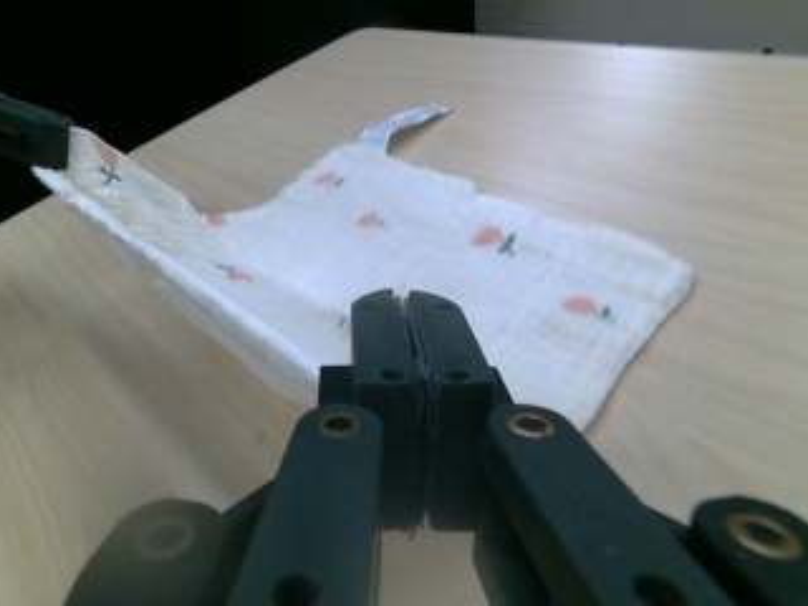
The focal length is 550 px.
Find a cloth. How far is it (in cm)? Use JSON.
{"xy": [566, 289], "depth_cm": 27.6}
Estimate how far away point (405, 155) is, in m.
0.421
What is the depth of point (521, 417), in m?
0.070
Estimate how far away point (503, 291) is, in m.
0.285
